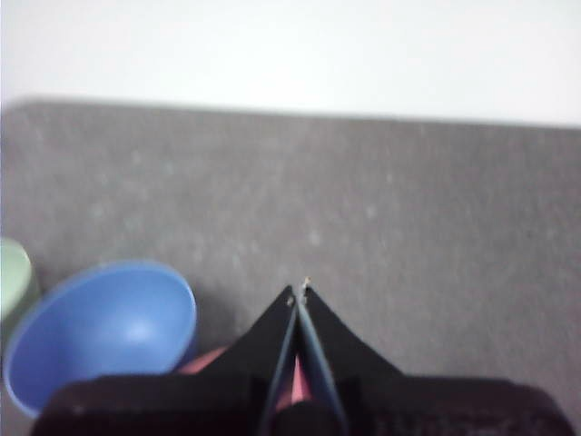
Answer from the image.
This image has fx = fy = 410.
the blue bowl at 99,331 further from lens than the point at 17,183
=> No.
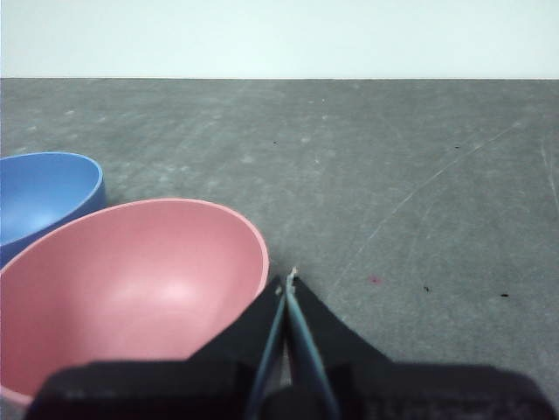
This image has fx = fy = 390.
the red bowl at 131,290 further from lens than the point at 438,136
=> No.
